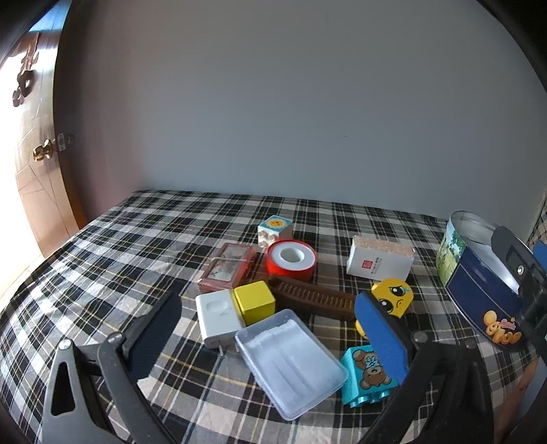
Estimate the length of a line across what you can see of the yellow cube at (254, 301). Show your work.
Physical span ≈ 3.2 cm
Endpoints: (237, 308), (272, 294)
Span in pixels = √((272 - 237)² + (308 - 294)²) = 38 px
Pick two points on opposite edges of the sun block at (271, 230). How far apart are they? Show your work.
Physical span ≈ 4.9 cm
Endpoints: (257, 237), (292, 222)
Span in pixels = √((292 - 257)² + (237 - 222)²) = 38 px
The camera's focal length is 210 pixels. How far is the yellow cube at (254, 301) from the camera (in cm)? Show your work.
Depth = focal length × physical span / span in pixels = 210 × 3.2 / 38 = 17.7 cm
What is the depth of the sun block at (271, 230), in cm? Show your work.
Depth = focal length × physical span / span in pixels = 210 × 4.9 / 38 = 27.1 cm
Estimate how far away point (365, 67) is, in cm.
25.9
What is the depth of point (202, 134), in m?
0.394
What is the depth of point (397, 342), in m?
0.061
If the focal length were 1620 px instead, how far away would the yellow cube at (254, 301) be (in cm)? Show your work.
Depth = focal length × physical span / span in pixels = 1620 × 3.2 / 38 = 136.4 cm
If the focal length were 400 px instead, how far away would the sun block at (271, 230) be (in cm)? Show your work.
Depth = focal length × physical span / span in pixels = 400 × 4.9 / 38 = 51.6 cm
